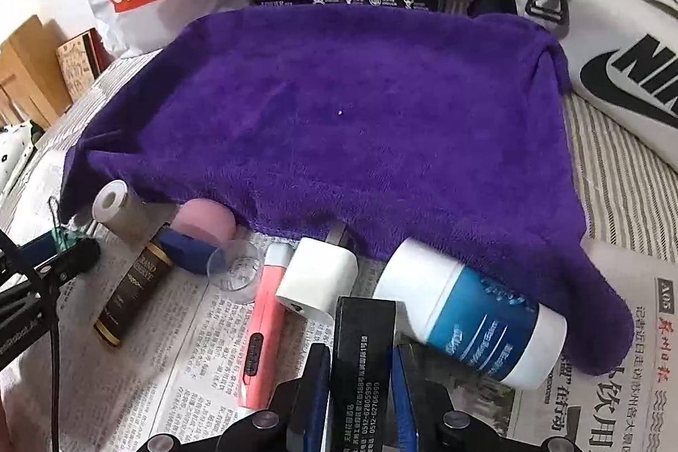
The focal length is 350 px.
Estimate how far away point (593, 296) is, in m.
0.118
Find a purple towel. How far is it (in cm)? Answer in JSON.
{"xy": [398, 124], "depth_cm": 20.3}
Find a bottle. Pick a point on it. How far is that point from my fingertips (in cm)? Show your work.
Where the fingertips would meet: at (363, 361), depth ≈ 12.9 cm
Bottle: at (458, 311), depth ≈ 11.7 cm
Ahead = object depth - fingertip depth = 11.7 - 12.9 = -1.2 cm
Right of the fingertips ≈ 3.3 cm
Down from the fingertips ≈ -2.1 cm
Distance = √(ahead² + right² + down²) = √((-1.2)² + 3.3² + (-2.1)²) = 4.1 cm
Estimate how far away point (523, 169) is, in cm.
17.9
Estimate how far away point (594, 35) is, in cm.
16.1
